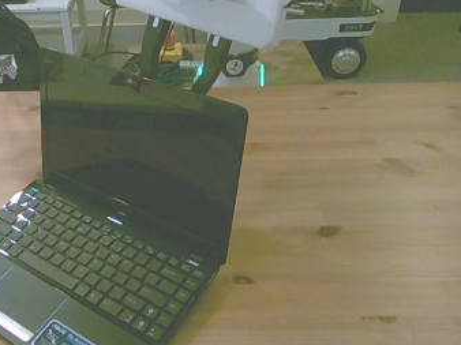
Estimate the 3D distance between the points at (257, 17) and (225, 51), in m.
0.05
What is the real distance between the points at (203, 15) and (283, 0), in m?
0.08
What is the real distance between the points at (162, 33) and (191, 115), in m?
0.10
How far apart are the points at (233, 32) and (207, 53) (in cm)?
3.9
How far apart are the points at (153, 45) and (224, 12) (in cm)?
9.3
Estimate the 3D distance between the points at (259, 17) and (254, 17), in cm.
0.6
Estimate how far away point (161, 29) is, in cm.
60.6
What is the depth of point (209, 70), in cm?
58.0
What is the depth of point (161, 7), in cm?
59.3
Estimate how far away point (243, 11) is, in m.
0.55
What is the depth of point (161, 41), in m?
0.62
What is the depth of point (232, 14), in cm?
55.7
